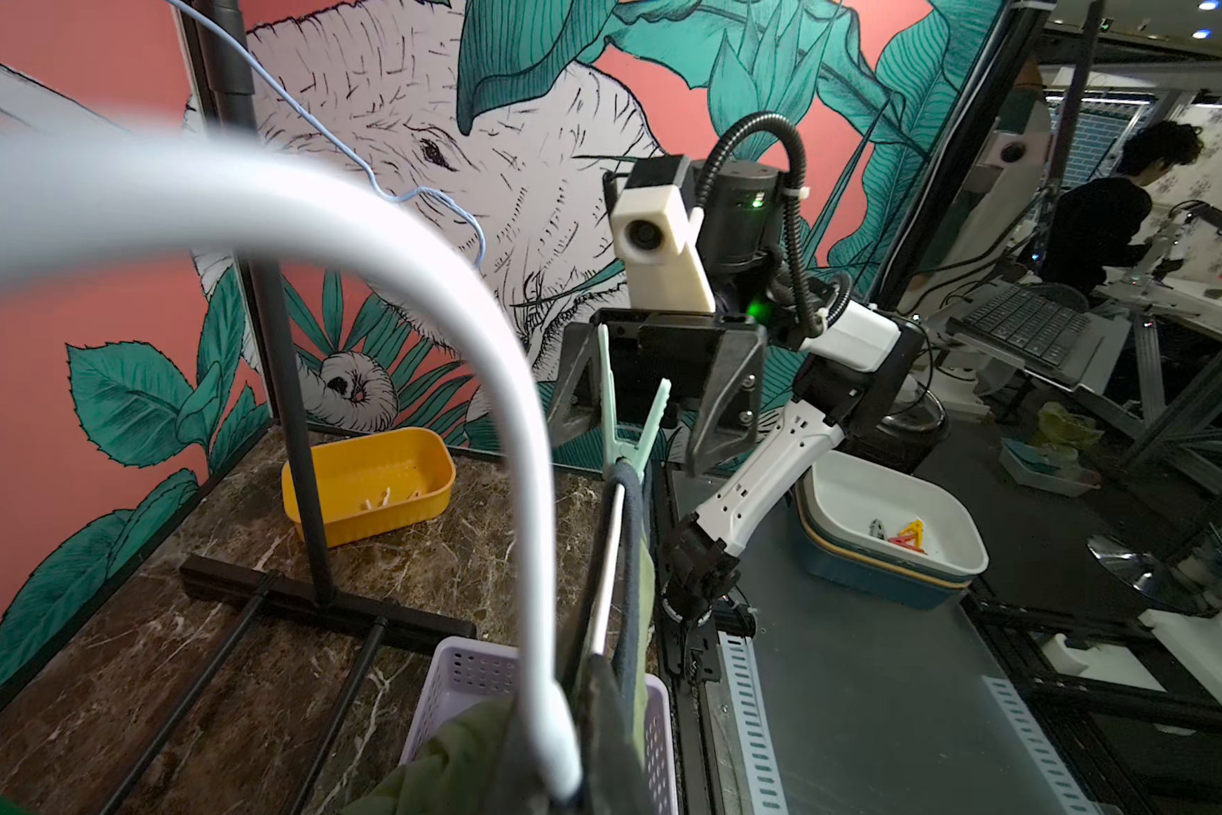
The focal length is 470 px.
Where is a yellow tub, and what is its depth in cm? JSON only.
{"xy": [363, 481], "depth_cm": 80.0}
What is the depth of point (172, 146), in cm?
3.9
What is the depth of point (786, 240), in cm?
32.2
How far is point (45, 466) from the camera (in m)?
0.536
